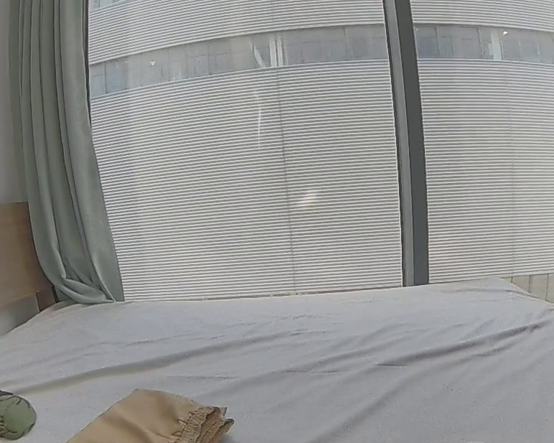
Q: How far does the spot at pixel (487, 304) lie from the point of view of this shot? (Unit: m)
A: 1.10 m.
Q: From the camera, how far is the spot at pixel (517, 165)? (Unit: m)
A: 1.38 m.
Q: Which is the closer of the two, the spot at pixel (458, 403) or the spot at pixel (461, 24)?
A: The spot at pixel (458, 403).
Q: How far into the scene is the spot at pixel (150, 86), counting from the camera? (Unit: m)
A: 1.61 m.
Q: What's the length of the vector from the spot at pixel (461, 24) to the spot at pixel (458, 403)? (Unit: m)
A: 1.48 m.
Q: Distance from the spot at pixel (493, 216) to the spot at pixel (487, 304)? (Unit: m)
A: 0.47 m.
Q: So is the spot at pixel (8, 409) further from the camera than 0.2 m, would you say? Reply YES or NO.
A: YES.
